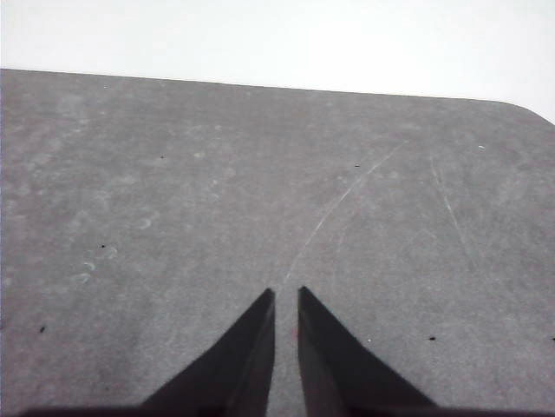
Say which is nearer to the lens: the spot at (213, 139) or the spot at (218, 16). Between the spot at (213, 139) and the spot at (218, 16), the one more in the foreground is the spot at (213, 139).
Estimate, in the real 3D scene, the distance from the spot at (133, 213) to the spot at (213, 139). Straight-line distance, the spot at (133, 213) to the spot at (213, 139): 17.7cm.
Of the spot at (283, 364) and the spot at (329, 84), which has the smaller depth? Out of the spot at (283, 364) and the spot at (329, 84), closest to the camera is the spot at (283, 364).
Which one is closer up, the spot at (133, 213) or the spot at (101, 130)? Weighing the spot at (133, 213) against the spot at (101, 130) for camera distance, the nearer is the spot at (133, 213).
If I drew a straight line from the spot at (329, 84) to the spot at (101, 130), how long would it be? Measured point to point, the spot at (329, 84) and the spot at (101, 130) are 39.0cm apart.
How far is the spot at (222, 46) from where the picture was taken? Along the camera's viewing axis, the spot at (222, 46) is 64.6cm out.
